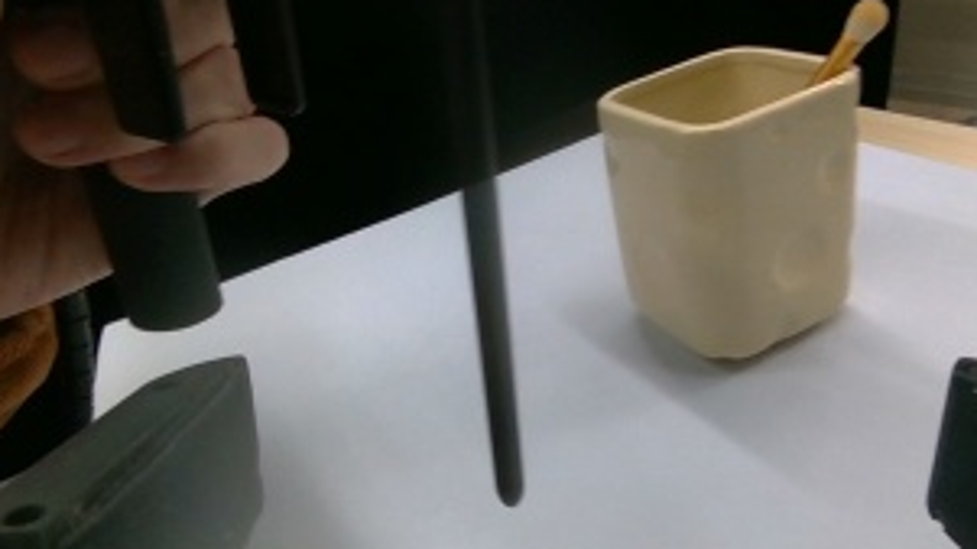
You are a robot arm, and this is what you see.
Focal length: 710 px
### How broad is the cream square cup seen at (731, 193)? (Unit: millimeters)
Around 96 mm

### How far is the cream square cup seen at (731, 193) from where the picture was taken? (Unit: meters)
Around 0.259 m

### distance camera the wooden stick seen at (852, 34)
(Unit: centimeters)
Around 25.6 cm

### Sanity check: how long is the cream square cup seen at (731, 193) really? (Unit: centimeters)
Around 13.9 cm

